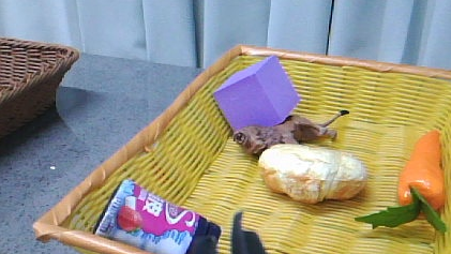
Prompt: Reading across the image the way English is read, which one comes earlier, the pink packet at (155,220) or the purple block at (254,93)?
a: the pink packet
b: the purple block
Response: a: the pink packet

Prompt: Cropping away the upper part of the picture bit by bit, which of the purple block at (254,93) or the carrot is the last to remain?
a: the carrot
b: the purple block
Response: a: the carrot

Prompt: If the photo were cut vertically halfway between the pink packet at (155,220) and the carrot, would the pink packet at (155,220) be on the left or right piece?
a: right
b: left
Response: b: left

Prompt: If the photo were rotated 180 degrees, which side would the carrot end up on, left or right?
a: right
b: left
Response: b: left

